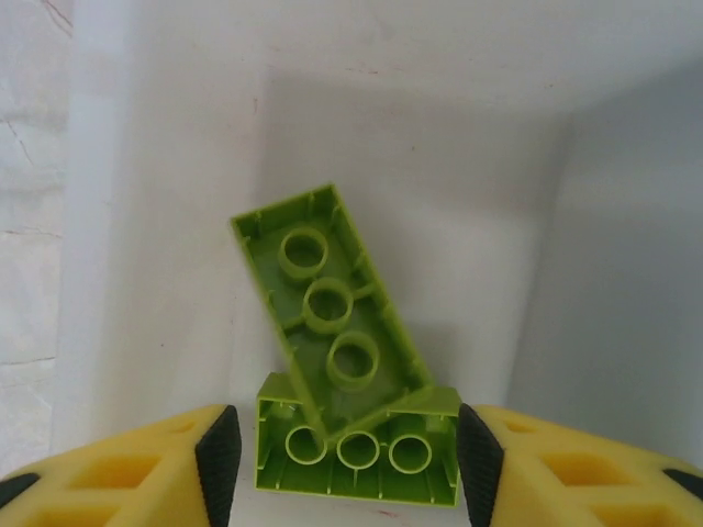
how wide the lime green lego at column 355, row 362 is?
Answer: 3.2 cm.
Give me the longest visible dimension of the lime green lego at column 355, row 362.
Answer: 6.9 cm.
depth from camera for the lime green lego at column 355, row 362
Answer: 12.7 cm.
